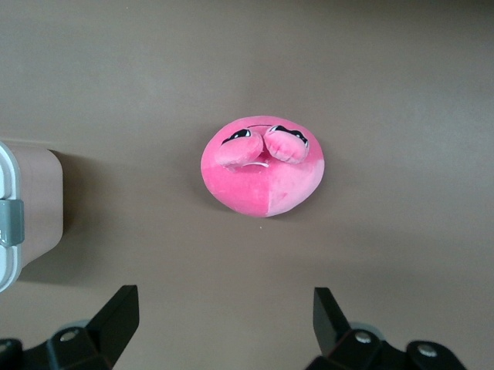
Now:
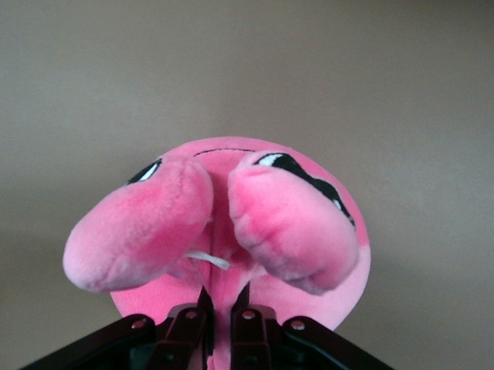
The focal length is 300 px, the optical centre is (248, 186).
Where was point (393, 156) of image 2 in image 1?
[344, 110]
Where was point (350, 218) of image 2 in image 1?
[302, 138]
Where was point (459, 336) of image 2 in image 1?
[384, 206]
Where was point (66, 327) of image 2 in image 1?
[176, 215]
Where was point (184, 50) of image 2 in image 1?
[222, 60]
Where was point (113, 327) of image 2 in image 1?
on the gripper
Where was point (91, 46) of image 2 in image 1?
[171, 63]
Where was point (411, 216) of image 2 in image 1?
[355, 143]
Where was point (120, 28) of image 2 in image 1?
[186, 51]
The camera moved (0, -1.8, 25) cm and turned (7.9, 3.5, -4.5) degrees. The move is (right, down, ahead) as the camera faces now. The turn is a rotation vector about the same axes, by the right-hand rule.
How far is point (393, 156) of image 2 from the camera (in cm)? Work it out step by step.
In image 1: (344, 110)
Lens distortion: small
With the camera's turn undone = (344, 110) rotated by (-7.9, -3.5, 4.5) degrees = (326, 160)
Shift in x = 326 − 393 = -67 px
Pixels from centre = 326 − 248 = 78 px
Depth = (focal length × move right − pixels from centre × move ahead) / shift = (300 × 0 − 78 × 25) / (-67) = (0 − 1950) / (-67) = -1950 / (-67) = 29.1 cm
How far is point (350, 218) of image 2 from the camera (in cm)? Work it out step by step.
In image 1: (302, 138)
Lens distortion: small
With the camera's turn undone = (302, 138) rotated by (-7.9, -3.5, 4.5) degrees = (285, 184)
Shift in x = 285 − 350 = -65 px
Pixels from centre = 285 − 248 = 37 px
Depth = (focal length × move right − pixels from centre × move ahead) / shift = (300 × 0 − 37 × 25) / (-65) = (0 − 925) / (-65) = -925 / (-65) = 14.2 cm
